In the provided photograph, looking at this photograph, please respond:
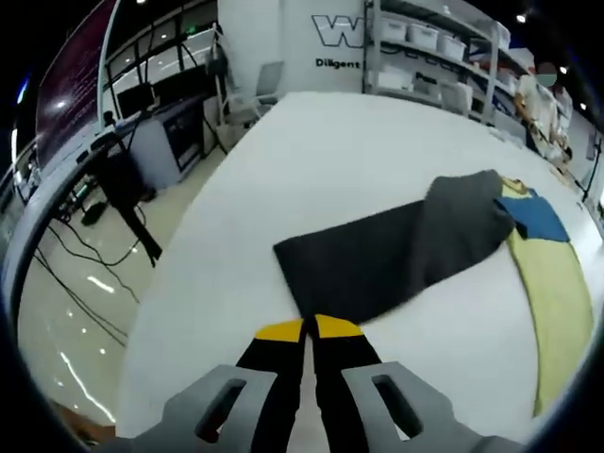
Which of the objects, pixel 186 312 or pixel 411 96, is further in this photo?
pixel 411 96

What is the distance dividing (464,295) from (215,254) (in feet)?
0.756

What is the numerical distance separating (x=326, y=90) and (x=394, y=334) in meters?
2.614

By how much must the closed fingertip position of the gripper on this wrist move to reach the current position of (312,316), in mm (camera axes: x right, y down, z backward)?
(7, 12, -5)

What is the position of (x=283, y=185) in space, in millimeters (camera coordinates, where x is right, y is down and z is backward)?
(-28, -50, -242)

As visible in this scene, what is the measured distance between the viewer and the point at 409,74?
1560 mm

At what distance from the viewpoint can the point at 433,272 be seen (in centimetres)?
14.7

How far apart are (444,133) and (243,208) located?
56.5 cm

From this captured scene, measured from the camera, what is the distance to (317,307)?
13.4cm

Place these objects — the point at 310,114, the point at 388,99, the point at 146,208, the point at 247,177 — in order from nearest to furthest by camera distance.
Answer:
the point at 247,177
the point at 310,114
the point at 388,99
the point at 146,208

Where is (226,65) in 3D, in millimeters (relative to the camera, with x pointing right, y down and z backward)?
(-859, -1711, -1496)

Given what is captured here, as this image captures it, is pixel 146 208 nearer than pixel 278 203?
No

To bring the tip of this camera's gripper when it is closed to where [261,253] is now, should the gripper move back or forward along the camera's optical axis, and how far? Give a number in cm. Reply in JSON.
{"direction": "forward", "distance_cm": 4.8}

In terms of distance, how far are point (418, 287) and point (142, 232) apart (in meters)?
0.516

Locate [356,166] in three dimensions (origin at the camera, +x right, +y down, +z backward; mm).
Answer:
(70, -84, -269)

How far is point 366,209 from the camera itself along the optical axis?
206 mm

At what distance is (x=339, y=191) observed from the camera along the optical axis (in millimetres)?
229

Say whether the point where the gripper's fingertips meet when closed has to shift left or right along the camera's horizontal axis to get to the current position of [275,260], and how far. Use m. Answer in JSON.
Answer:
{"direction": "left", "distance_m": 0.024}

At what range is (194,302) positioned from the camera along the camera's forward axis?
138 millimetres

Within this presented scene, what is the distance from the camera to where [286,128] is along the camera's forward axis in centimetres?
39.4

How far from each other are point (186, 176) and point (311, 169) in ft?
6.576

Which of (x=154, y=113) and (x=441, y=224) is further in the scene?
(x=154, y=113)

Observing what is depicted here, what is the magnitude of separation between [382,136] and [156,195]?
209.3 centimetres

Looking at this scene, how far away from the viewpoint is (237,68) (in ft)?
5.156

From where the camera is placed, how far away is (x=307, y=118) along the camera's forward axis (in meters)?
0.449

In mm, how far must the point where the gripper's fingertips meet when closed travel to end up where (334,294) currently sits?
29

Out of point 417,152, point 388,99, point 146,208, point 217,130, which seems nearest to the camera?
point 417,152
